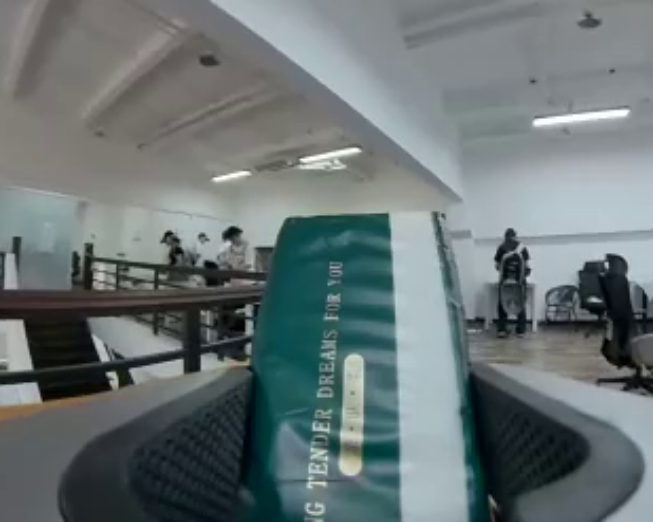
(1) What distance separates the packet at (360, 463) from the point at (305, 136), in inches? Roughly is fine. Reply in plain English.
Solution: The segment joining the packet at (360, 463) and the point at (305, 136) has a length of 241 in.
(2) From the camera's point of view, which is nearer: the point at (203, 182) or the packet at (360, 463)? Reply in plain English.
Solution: Of the point at (203, 182) and the packet at (360, 463), the camera is closer to the packet at (360, 463).
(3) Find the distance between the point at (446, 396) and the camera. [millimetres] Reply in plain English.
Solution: In camera coordinates, the point at (446, 396) has a depth of 85 mm.
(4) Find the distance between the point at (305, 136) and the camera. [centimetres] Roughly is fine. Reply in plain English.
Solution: The point at (305, 136) has a depth from the camera of 569 cm.
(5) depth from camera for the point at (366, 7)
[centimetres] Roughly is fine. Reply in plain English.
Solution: Along the camera's viewing axis, the point at (366, 7) is 218 cm out.
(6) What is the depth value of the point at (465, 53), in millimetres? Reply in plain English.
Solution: The distance between the lens and the point at (465, 53) is 3082 mm.
